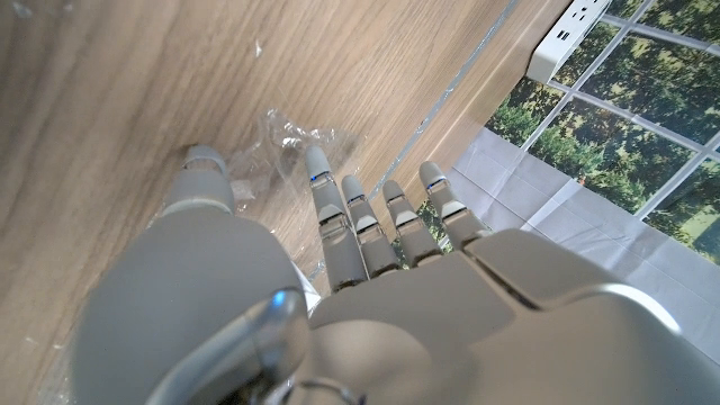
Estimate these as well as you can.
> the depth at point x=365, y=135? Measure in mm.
about 238 mm
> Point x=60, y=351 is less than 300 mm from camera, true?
yep
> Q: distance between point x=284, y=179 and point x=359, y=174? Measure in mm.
about 100 mm
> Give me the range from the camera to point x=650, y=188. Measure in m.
about 0.405 m
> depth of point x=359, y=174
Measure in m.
about 0.273 m
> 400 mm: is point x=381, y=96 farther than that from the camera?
nope
